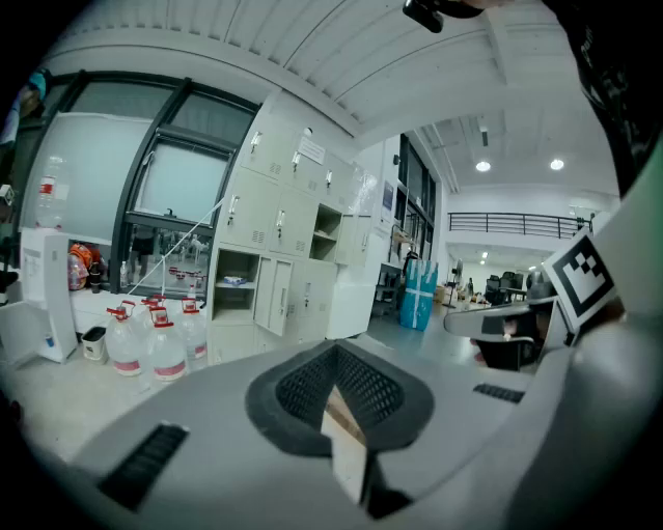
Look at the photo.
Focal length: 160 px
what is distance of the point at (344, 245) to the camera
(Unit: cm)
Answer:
125.2 cm, roughly.
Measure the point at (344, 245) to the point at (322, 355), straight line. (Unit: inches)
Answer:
About 46.8 in.
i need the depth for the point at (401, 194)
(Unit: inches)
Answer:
Approximately 132.9 in.
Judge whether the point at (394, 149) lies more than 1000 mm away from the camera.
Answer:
yes
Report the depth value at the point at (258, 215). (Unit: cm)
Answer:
The depth is 84.9 cm.
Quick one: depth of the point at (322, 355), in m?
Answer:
It's 0.090 m away.
